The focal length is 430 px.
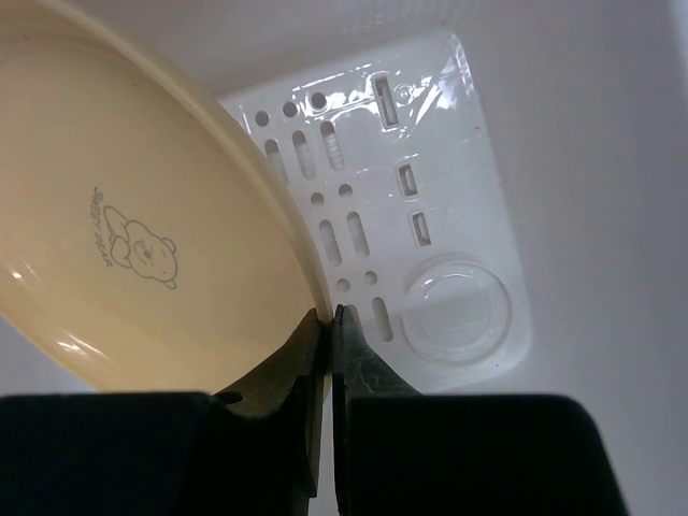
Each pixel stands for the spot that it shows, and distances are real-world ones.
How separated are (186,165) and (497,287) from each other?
20.4 centimetres

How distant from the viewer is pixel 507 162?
0.880 feet

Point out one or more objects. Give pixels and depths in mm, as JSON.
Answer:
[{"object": "plate", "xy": [140, 258], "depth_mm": 171}]

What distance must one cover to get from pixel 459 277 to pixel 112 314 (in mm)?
196

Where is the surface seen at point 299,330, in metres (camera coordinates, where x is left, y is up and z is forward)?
(0.013, -0.019, 0.116)

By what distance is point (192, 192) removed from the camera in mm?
147

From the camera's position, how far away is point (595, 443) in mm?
31

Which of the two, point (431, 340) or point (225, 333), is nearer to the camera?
point (225, 333)

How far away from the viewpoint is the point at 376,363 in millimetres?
92

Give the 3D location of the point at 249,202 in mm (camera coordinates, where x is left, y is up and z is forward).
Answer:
(32, 19, 141)

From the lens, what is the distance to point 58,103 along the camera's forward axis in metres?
0.146

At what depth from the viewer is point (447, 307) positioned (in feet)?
0.903

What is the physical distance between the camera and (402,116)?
0.257 metres

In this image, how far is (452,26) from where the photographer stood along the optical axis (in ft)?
0.814

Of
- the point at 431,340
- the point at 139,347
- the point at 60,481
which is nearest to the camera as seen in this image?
the point at 60,481

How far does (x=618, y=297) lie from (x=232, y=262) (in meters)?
0.269

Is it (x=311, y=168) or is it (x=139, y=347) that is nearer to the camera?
(x=139, y=347)

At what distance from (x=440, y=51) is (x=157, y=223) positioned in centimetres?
18.7
